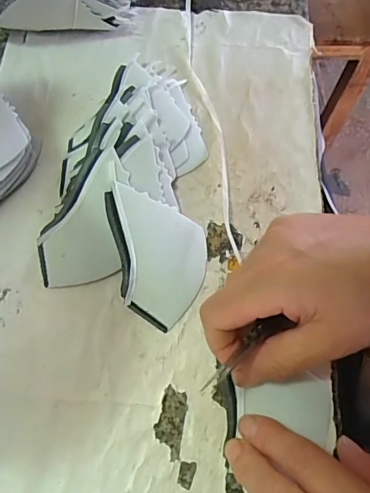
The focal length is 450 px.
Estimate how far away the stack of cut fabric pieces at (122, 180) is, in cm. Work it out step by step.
Endpoints: (135, 61), (135, 312)
Actual size ≈ 17.6 cm
Size in pixels = 312 - 61 = 251 px
Depth = focal length * actual size / size in pixels = 450 * 17.6 / 251 = 31.6 cm
